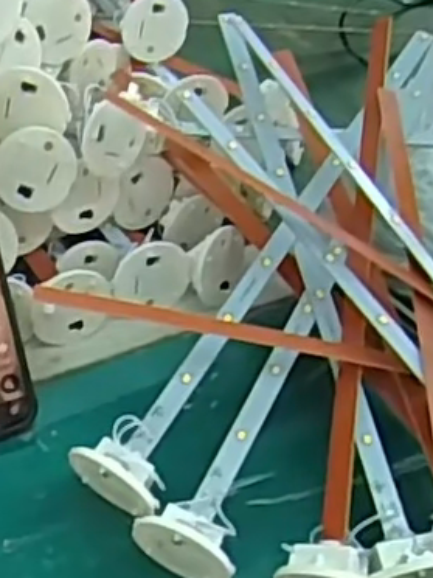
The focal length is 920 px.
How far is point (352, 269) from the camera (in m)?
0.399
